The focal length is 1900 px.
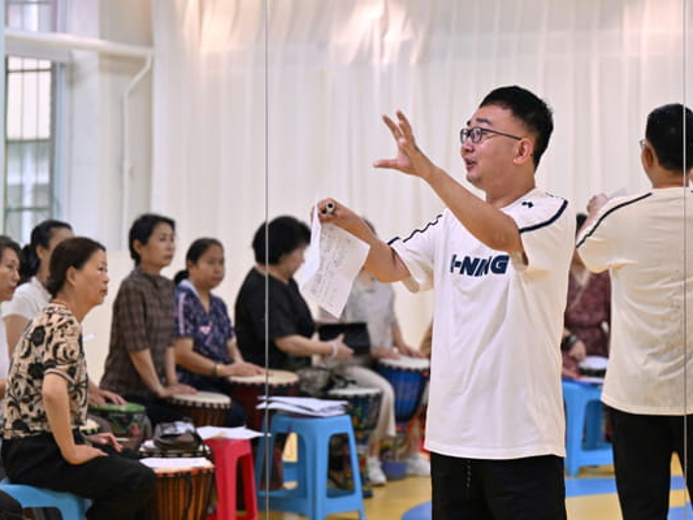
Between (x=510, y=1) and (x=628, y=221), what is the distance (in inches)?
41.0

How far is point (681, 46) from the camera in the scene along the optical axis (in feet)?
21.0

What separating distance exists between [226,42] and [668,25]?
1757 millimetres

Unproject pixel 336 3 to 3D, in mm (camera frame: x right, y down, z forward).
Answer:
(-39, -955, 7074)

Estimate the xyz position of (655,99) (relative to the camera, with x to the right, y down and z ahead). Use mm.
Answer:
(1036, -538, 6366)

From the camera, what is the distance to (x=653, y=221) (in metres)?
6.01

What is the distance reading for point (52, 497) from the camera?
603 cm

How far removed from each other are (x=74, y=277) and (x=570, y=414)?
6.24ft

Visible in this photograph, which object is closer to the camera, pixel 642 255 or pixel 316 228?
pixel 316 228

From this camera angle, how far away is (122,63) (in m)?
7.40

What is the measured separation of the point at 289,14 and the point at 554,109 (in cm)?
124

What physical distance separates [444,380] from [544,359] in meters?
0.25

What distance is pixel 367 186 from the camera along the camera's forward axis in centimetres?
701

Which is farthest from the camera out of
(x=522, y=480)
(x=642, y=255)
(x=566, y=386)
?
(x=566, y=386)

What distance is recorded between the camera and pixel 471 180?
4.63 meters

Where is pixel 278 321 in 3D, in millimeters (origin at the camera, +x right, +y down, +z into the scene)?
(-253, 231, 7119)

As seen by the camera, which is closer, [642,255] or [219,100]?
[642,255]

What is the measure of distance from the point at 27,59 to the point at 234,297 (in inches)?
50.5

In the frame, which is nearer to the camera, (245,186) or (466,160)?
(466,160)

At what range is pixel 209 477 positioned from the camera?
641 cm

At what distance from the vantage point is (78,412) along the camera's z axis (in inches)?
239

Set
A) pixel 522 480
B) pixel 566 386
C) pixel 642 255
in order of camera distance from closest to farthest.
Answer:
pixel 522 480 < pixel 642 255 < pixel 566 386

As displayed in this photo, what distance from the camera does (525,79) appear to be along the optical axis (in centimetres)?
639
